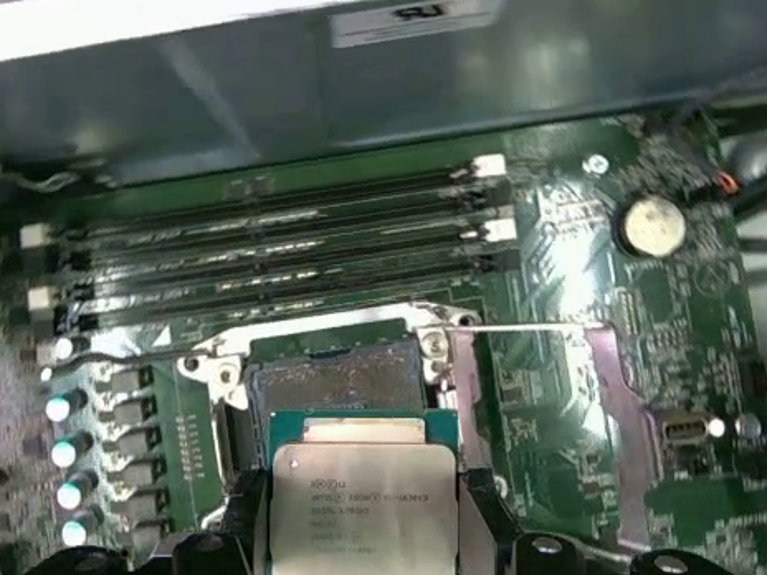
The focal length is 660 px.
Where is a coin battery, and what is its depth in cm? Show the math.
Position in the image: (652, 227)
Opposite edges: (617, 227), (686, 227)
Span in the image = 686 - 617 = 69 px
Actual span: about 2.3 cm
Depth = focal length * actual span / span in the image = 660 * 2.3 / 69 = 22.0 cm
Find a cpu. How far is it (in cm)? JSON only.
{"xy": [357, 526], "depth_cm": 15.0}
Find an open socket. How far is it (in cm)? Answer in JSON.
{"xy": [334, 367], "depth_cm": 21.9}
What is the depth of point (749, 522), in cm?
21.6
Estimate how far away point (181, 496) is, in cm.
22.1
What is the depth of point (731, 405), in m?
0.219
